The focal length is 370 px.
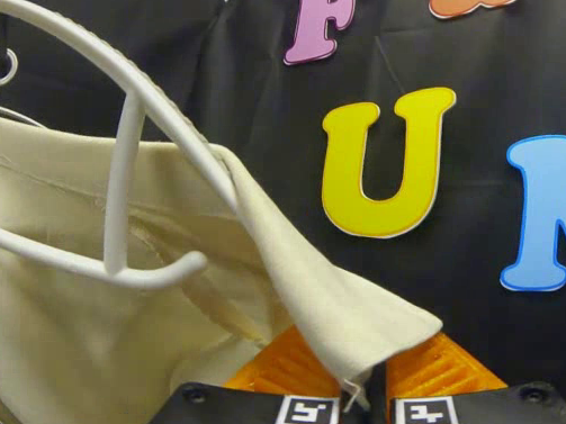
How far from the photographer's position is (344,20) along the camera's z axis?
0.858 meters

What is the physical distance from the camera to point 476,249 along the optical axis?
60.0 cm

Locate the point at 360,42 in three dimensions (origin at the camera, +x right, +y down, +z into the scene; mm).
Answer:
(188, -495, 819)

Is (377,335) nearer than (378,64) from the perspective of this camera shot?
Yes

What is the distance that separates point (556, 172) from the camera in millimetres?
509

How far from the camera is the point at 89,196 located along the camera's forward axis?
0.150 meters

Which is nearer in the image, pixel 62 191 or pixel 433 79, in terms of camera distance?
pixel 62 191

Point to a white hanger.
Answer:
(123, 171)

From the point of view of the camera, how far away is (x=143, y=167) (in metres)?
0.139

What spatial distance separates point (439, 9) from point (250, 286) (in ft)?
2.884

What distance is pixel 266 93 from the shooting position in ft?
3.253

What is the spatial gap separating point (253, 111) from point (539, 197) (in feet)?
2.582

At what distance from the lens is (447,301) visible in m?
0.625

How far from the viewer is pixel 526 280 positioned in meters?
0.537

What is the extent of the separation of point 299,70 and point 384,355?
97.9 cm

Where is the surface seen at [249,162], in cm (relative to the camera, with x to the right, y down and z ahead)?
(-9.2, -14.7, 96.1)

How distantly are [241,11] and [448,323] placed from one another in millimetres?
1272

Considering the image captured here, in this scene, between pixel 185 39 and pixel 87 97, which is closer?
pixel 87 97

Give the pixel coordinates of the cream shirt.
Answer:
(92, 292)
